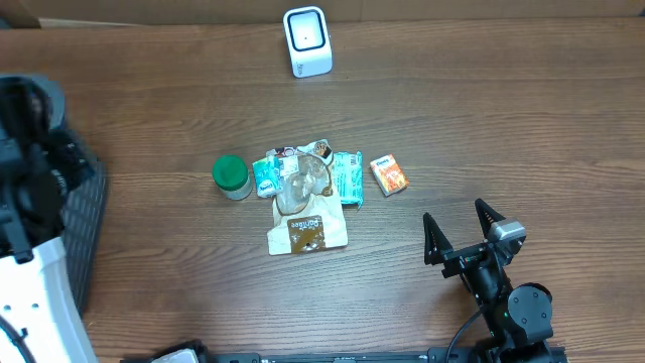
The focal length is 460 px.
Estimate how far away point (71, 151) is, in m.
0.53
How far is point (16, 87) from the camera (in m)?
0.40
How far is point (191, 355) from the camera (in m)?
0.66
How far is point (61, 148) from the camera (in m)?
0.51
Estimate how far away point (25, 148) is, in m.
0.38
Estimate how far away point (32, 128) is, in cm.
40.3
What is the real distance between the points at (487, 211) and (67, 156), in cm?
60.2
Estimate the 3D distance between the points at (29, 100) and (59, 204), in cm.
10.2
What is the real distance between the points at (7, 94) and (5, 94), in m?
0.002
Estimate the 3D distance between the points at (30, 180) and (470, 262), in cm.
56.0
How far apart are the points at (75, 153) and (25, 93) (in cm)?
14.3
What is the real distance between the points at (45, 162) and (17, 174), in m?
0.07
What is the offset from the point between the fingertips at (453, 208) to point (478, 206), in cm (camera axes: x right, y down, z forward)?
4.6, -0.3, 1.3
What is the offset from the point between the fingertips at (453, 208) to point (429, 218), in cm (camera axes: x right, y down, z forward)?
-4.4, 1.4, -2.6
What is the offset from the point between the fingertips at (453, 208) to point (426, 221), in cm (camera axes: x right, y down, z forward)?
-4.6, 2.0, -1.7
